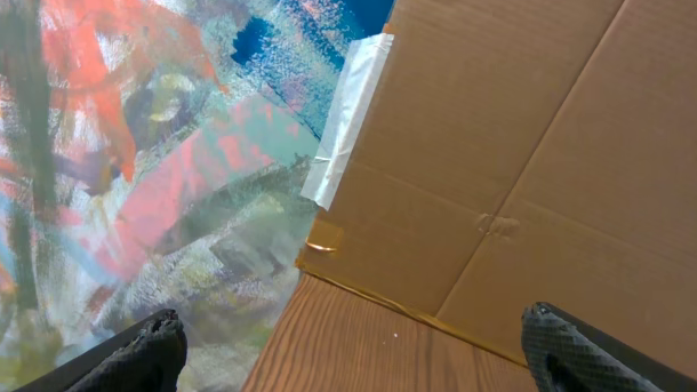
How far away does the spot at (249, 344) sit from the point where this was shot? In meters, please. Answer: Approx. 0.619 meters.
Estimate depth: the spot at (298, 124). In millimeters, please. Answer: Approx. 476 millimeters.
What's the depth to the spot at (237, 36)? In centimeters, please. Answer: Approx. 45.2 centimeters.
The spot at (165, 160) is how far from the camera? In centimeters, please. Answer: Approx. 53.0 centimeters.
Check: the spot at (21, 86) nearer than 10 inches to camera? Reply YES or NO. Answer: NO.
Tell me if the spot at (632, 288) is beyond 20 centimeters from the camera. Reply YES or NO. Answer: YES.
